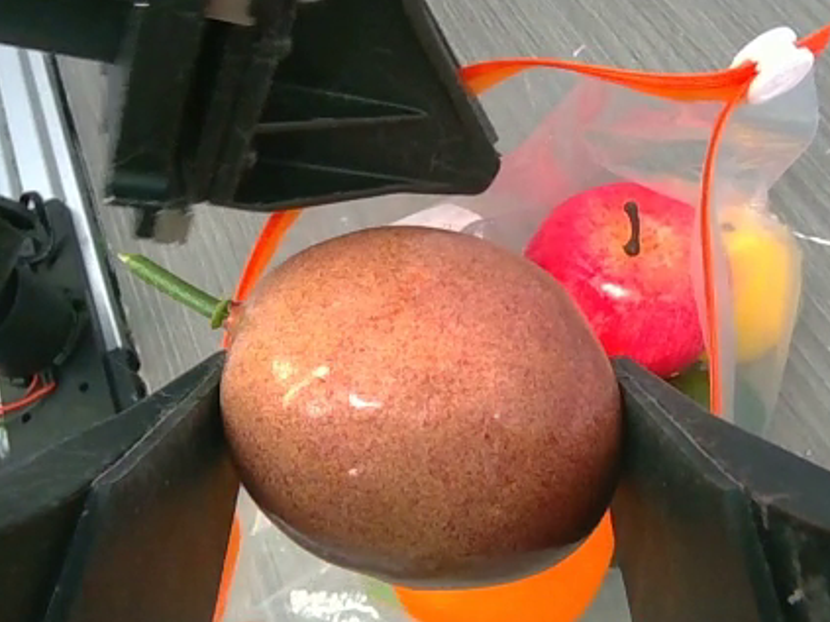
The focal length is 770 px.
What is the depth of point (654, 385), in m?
0.12
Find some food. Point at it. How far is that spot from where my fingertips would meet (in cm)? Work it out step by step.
Where the fingertips would meet: pixel (421, 370), depth ~ 14.9 cm
Food: pixel (418, 391), depth ~ 10.8 cm
Ahead = object depth - fingertip depth = 10.8 - 14.9 = -4.1 cm
Right of the fingertips ~ 0.0 cm
Down from the fingertips ~ -0.2 cm
Total distance = sqrt(ahead**2 + right**2 + down**2) = sqrt((-4.1)**2 + 0.0**2 + (-0.2)**2) = 4.1 cm
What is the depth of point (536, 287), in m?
0.12
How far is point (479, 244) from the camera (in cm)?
13.1
